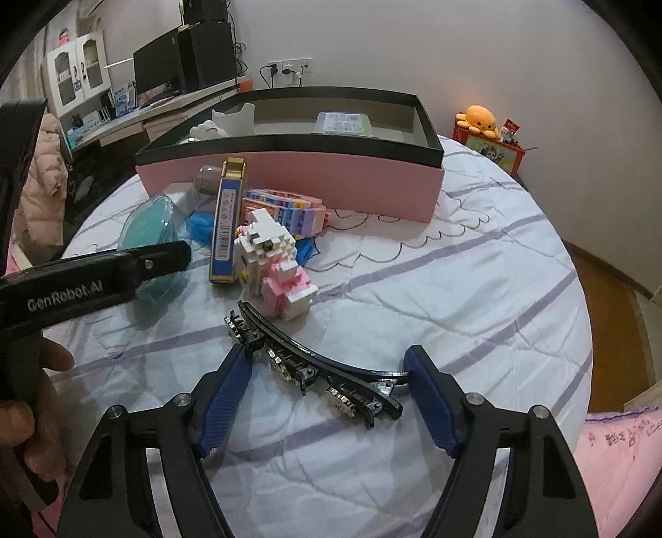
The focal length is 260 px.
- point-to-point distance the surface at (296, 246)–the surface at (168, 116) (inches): 45.1
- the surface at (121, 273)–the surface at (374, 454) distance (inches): 5.1
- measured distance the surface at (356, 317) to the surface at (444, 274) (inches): 2.5
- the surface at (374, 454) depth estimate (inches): 3.4
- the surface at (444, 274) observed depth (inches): 5.7
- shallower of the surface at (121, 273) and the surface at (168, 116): surface at (121, 273)
